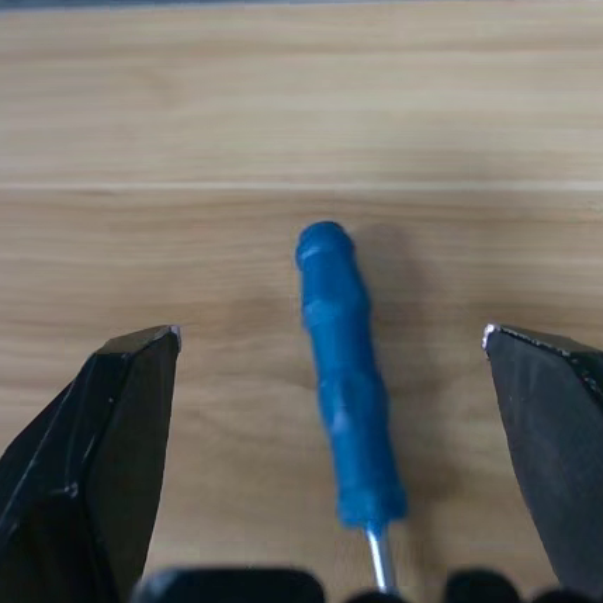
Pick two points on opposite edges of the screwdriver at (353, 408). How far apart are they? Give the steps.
Physical size ≈ 1.7 cm
Opposite edges: (321, 414), (389, 402)
Size in pixels = √((389 − 321)² + (414 − 402)²) = 69 px
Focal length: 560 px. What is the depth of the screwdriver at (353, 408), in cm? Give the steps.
Depth = focal length × physical size / size in pixels = 560 × 1.7 / 69 = 13.8 cm
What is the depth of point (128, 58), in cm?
21.0
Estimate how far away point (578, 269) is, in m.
0.152
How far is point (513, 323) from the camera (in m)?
0.147
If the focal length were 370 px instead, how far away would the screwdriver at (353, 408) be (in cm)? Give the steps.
Depth = focal length × physical size / size in pixels = 370 × 1.7 / 69 = 9.1 cm
